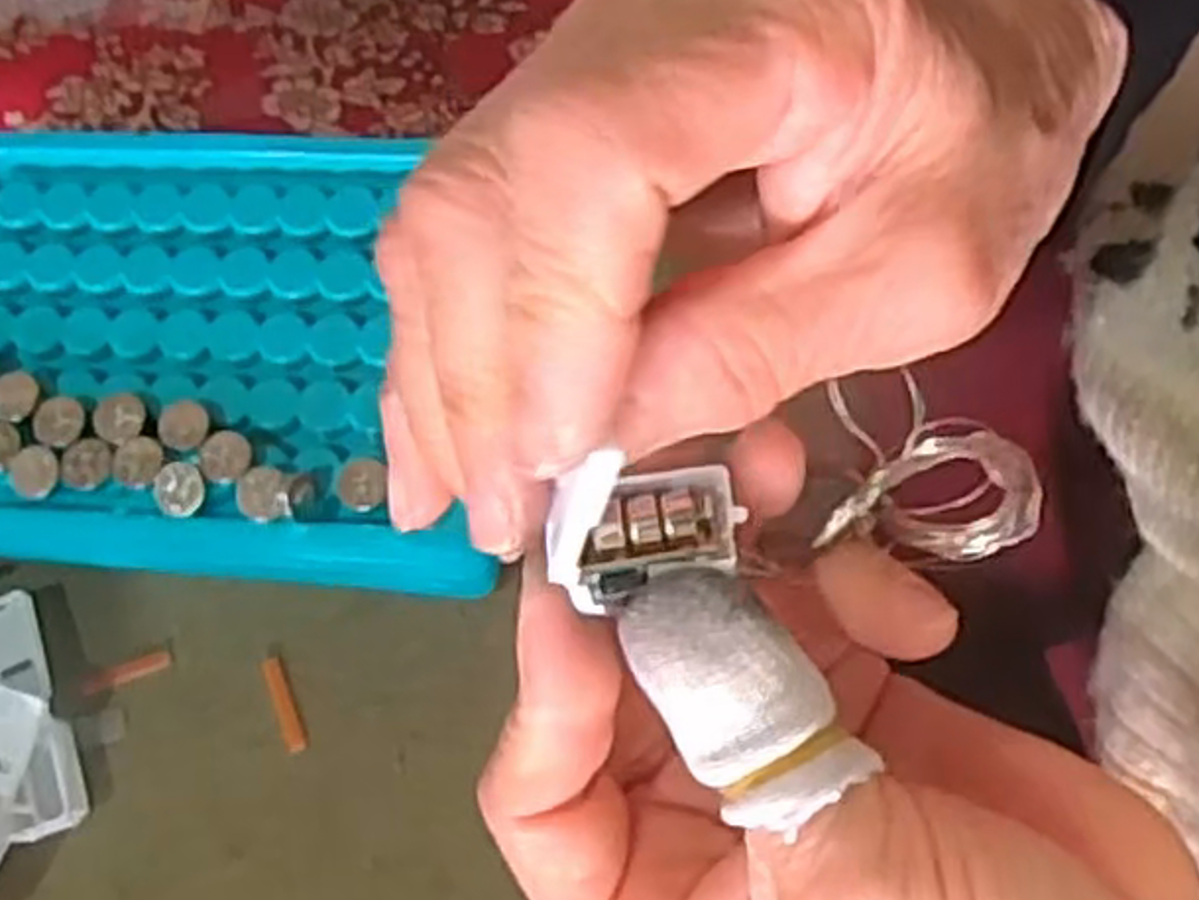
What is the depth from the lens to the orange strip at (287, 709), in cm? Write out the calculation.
Edge pixels: (268, 654), (300, 753)
Actual size across the view ≈ 2.4 cm
Size in pixels = √((300 − 268)² + (753 − 654)²) = 104 px
Focal length ≈ 1310 px
Depth = focal length × actual size ÷ size in pixels = 1310 × 2.4 ÷ 104 = 30.2 cm
